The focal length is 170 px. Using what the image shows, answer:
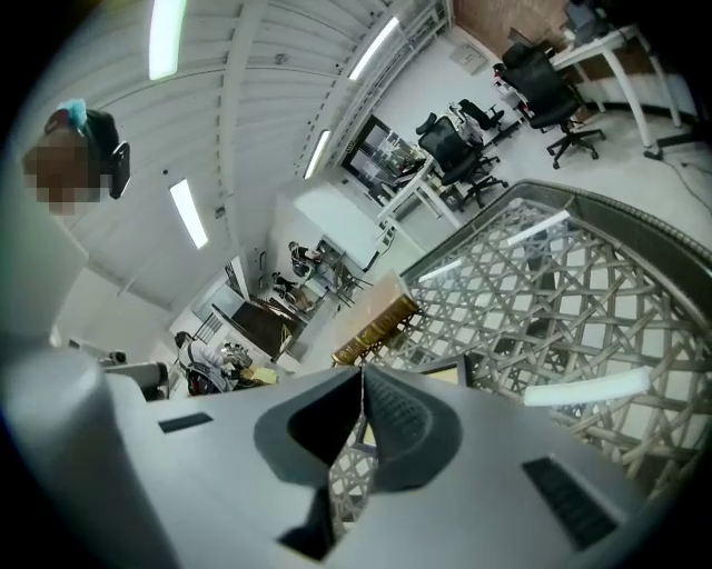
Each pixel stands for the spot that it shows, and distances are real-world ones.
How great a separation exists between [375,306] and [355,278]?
2.43 m

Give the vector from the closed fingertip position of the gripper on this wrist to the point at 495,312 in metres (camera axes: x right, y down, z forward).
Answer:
(0.174, -0.015, 0.070)

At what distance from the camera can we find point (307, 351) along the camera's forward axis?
3258 millimetres

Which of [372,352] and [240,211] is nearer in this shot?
[372,352]

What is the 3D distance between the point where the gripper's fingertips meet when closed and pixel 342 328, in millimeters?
313

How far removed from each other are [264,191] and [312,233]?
1375mm

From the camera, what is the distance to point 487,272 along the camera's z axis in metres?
0.23

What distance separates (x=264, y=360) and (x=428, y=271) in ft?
18.29

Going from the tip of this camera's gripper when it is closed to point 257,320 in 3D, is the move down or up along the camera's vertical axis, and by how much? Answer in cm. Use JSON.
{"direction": "down", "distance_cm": 146.8}

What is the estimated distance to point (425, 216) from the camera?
3.05 metres

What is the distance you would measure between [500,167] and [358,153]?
12.950 feet

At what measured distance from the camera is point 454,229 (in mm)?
1765

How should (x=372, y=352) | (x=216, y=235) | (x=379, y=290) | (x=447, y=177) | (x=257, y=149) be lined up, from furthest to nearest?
(x=216, y=235) → (x=257, y=149) → (x=447, y=177) → (x=379, y=290) → (x=372, y=352)

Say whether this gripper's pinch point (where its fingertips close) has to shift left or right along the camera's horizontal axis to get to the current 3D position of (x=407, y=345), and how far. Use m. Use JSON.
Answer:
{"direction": "right", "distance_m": 0.085}

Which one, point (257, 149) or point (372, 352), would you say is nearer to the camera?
point (372, 352)

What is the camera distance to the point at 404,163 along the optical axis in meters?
2.21

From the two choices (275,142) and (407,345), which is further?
(275,142)

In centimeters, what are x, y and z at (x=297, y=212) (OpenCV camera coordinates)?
(-143.1, -153.1, 337.4)

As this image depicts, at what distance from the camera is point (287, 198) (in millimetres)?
3241

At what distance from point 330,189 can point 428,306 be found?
180.45 inches

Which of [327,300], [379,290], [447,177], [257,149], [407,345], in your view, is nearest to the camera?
[407,345]

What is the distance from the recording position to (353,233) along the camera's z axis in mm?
3839

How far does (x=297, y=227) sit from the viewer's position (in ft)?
12.10

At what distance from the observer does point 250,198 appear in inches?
105.91

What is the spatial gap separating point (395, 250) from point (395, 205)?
169.4cm

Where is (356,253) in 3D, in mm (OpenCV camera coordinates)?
(-140, -637, 3688)

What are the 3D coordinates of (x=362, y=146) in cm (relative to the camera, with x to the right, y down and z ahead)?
(-2.2, -393.3, 403.0)
